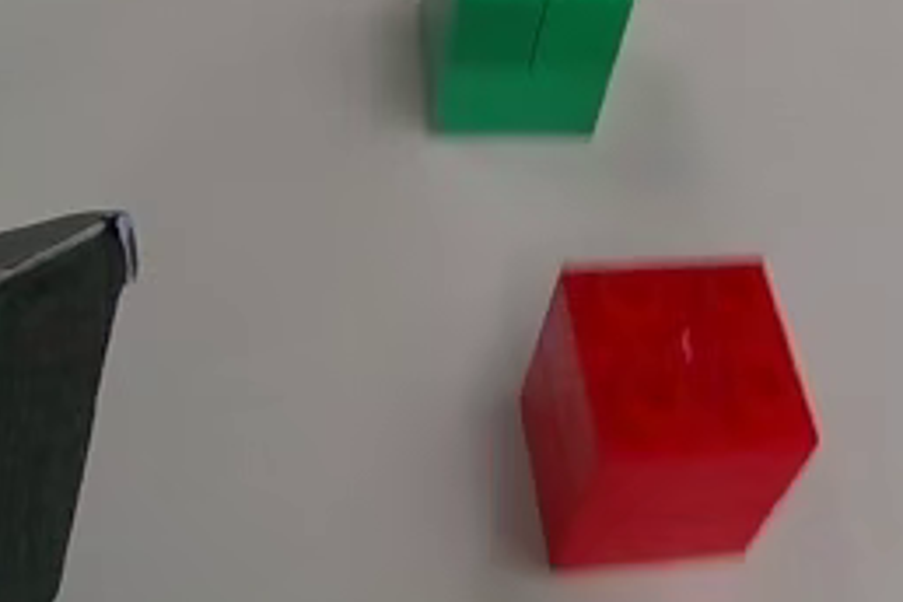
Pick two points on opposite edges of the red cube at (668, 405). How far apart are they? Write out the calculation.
Actual size ≈ 4.4 cm
Edges: (658, 264), (679, 558)
Size in pixels = √((679 − 658)² + (558 − 264)²) = 295 px
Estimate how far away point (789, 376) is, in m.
0.190
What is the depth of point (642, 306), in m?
0.193
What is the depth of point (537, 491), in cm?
21.2
